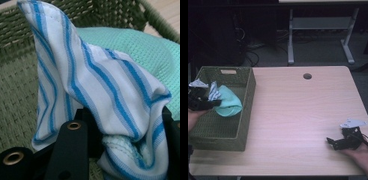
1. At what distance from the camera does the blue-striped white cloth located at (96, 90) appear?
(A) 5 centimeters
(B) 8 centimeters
(B)
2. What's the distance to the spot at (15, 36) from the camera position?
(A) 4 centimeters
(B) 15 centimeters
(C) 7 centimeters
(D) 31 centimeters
(D)
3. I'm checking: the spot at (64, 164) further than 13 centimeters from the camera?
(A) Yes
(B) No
(B)
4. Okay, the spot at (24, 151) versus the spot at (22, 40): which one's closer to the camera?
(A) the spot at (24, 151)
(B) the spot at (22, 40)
(A)
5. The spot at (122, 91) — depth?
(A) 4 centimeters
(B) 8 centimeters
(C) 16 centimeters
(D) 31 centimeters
(B)
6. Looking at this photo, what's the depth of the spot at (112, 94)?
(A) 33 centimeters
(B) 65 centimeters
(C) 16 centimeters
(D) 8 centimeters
(D)
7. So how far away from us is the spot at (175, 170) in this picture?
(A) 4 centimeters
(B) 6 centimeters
(B)
